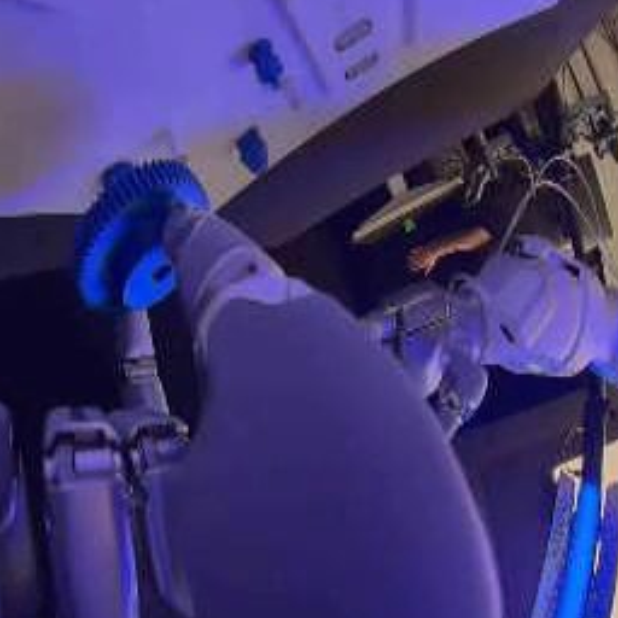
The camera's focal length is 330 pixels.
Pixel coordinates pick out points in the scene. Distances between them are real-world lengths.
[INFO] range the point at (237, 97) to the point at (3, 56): 13.5 cm.
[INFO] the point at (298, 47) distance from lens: 17.0 cm.
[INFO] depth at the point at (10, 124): 9.0 cm.
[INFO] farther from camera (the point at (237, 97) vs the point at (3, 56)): The point at (237, 97).
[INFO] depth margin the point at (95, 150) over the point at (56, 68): 5.5 cm.
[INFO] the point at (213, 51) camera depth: 14.0 cm.
